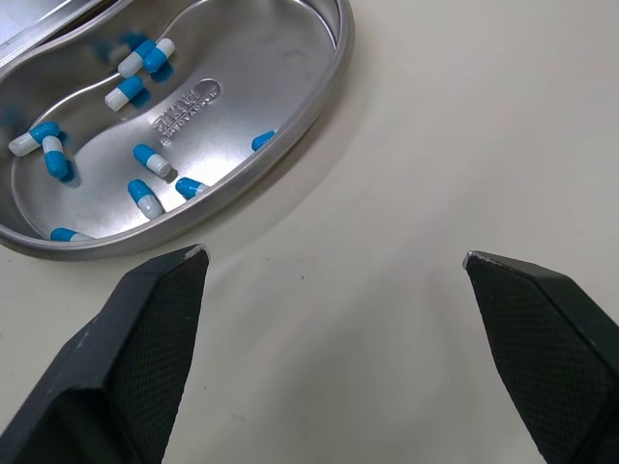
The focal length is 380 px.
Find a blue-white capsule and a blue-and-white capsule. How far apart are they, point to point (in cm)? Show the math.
Blue-white capsule: pixel (145, 154), depth ≈ 16.3 cm
Blue-and-white capsule: pixel (31, 140), depth ≈ 16.7 cm
Offset across the image ≈ 5.4 cm
Depth offset = 16.7 − 16.3 = 0.4 cm
Straight-line distance = √(offset across the image² + depth offset²) = √(5.4² + 0.4²) = 5.4 cm
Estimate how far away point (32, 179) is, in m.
0.164
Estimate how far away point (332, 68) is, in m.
0.147
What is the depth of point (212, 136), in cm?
16.8
